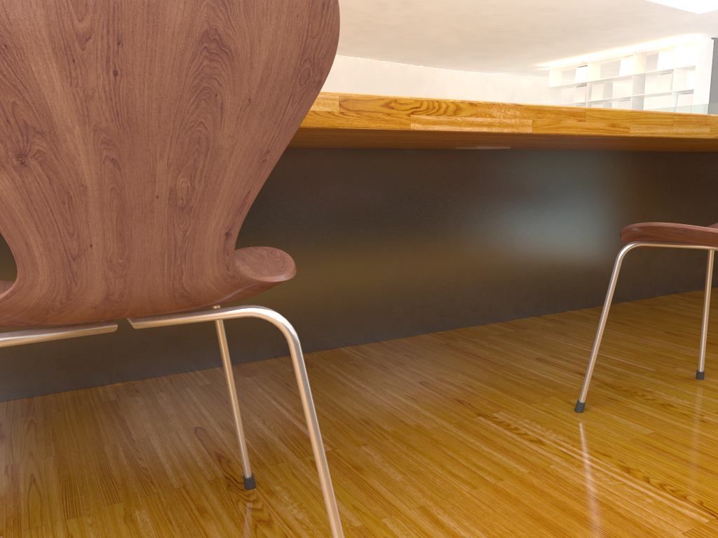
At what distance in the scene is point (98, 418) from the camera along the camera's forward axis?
1.27 m

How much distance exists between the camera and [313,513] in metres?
0.92

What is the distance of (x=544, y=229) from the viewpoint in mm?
2081

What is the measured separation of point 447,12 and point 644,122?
302 inches

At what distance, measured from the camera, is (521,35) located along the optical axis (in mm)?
9050

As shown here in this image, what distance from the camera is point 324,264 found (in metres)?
1.70

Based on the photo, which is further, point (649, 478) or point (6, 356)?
point (6, 356)

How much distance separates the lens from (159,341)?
1.51 metres

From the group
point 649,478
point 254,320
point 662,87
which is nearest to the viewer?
point 649,478

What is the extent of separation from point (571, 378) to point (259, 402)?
739 mm

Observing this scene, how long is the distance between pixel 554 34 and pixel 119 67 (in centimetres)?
949

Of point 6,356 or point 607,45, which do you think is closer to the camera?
point 6,356

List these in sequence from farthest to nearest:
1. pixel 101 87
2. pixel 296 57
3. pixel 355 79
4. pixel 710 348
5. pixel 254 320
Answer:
pixel 355 79, pixel 710 348, pixel 254 320, pixel 296 57, pixel 101 87

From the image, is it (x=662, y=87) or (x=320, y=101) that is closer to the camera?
(x=320, y=101)

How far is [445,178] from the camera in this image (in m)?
1.86

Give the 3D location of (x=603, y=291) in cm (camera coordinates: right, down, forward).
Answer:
(89, 8, 227)

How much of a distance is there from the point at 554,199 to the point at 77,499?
1675mm

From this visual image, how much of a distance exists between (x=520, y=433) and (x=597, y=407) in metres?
0.23

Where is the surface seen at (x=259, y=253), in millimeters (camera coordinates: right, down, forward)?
(-127, -19, 789)

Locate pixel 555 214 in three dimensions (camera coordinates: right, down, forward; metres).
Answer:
(0.66, -0.18, 2.10)

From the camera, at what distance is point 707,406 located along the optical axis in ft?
4.31

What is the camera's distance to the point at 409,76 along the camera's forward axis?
11408mm

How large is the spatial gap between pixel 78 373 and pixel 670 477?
48.5 inches
